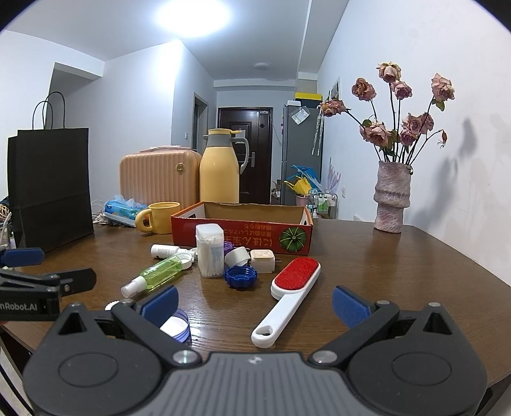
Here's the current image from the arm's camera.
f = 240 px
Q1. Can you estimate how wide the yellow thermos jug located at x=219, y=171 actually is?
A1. 5.9 inches

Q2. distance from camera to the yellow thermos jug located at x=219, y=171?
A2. 29.3 inches

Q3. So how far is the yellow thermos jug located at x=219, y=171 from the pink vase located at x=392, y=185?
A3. 22.4 inches

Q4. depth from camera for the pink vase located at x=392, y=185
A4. 26.4 inches

